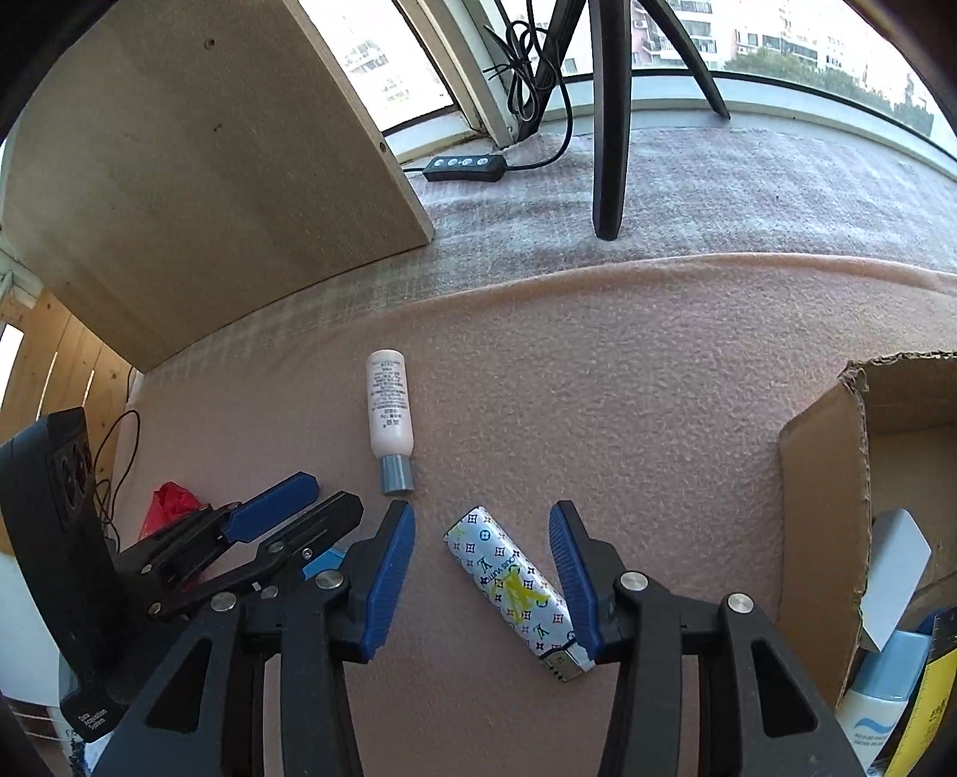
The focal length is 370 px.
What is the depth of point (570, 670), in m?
0.11
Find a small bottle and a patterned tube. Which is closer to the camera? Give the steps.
Small bottle: at (390, 419), depth ≈ 16.9 cm
Patterned tube: at (503, 573), depth ≈ 13.5 cm
Compare the depths: 13.5 < 16.9
Closer: patterned tube
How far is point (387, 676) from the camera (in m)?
0.15
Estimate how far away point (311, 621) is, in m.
0.06
